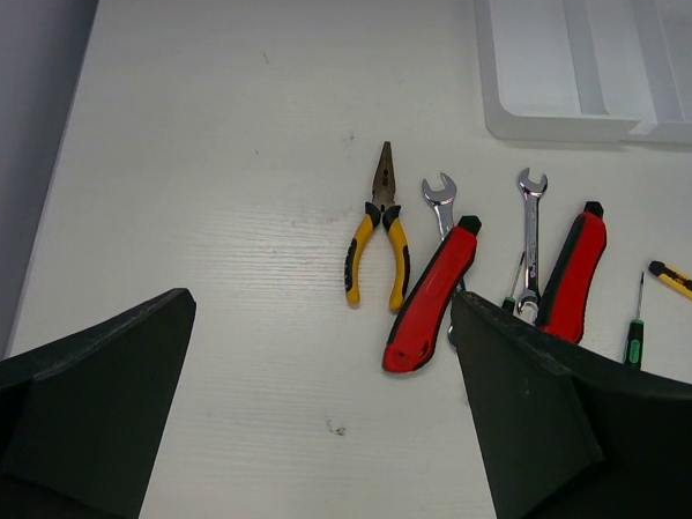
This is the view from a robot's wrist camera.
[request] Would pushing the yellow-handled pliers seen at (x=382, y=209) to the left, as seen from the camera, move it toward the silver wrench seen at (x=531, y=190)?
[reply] no
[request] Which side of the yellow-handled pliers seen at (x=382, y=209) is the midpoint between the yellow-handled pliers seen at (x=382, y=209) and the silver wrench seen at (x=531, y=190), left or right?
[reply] right
